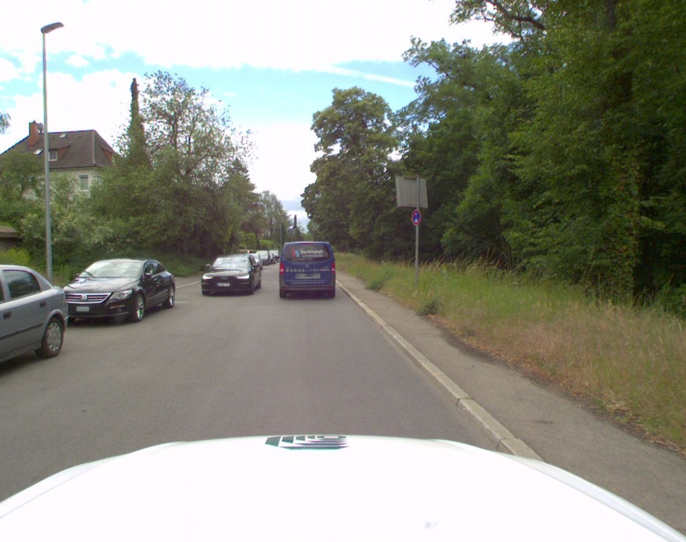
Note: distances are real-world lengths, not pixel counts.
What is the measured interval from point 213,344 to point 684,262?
2053cm

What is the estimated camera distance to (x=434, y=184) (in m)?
36.6

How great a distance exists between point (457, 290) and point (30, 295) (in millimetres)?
8211

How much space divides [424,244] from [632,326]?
38.0 meters

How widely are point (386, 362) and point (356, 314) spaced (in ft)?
16.5

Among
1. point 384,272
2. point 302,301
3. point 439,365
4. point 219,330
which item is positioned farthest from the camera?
point 384,272

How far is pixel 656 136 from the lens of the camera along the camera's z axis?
1639 cm

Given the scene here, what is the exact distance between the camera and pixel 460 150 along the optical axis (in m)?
36.5

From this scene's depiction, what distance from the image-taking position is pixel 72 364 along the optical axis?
6.67m

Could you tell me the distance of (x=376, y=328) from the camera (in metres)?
9.73

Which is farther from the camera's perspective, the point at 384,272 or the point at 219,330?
the point at 384,272

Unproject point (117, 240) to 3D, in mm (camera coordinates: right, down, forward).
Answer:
(-13747, -1837, 28670)

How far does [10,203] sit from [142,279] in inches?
932

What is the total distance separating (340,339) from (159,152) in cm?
2911

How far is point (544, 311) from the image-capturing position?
26.8ft

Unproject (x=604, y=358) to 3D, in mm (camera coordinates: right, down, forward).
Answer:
(2640, 873, 5371)

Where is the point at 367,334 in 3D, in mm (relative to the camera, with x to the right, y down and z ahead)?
(398, 1130, 9224)

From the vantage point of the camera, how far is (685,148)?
14721 mm

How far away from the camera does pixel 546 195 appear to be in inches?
395

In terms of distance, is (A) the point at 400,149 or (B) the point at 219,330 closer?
(B) the point at 219,330

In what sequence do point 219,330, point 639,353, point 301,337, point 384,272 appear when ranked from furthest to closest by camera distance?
1. point 384,272
2. point 219,330
3. point 301,337
4. point 639,353

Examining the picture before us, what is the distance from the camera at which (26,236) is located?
26.9 meters

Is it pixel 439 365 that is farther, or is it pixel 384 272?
pixel 384 272
